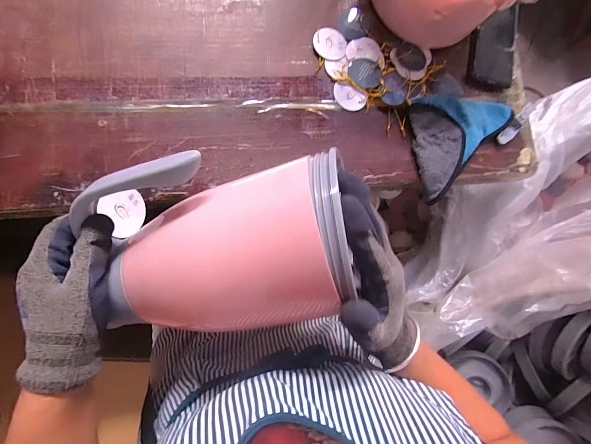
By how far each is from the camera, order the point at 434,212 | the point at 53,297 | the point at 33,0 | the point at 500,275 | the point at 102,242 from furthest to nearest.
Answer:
the point at 434,212 → the point at 500,275 → the point at 33,0 → the point at 102,242 → the point at 53,297

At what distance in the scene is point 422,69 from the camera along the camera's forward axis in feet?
1.507

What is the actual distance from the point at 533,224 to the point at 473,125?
253 millimetres

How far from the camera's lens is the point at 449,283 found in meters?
0.593

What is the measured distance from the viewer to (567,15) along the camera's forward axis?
4.421 ft

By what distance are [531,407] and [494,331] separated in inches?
8.25

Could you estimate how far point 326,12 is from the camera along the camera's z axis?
45.6 cm

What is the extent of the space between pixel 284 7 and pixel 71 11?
288 millimetres

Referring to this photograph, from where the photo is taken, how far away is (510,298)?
525 millimetres

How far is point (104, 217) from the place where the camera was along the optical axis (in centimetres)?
26.2

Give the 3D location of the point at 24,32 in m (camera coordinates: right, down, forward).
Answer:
(-0.347, -0.242, 0.379)

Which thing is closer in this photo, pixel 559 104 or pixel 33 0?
pixel 33 0

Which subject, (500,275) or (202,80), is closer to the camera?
(202,80)

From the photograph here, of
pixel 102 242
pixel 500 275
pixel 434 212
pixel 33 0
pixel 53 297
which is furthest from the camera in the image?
pixel 434 212

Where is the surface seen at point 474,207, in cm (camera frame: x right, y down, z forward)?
(34.6, -2.8, 57.3)

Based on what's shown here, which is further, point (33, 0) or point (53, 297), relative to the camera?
point (33, 0)

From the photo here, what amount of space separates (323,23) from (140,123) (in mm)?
309

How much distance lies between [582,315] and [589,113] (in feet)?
1.160

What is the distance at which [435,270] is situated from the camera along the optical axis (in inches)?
23.93

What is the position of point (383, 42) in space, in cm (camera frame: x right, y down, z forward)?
(13.7, -27.9, 46.2)

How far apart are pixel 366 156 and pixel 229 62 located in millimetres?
239

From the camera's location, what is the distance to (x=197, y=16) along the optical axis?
0.422 meters

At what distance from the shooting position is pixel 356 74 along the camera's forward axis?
447 millimetres
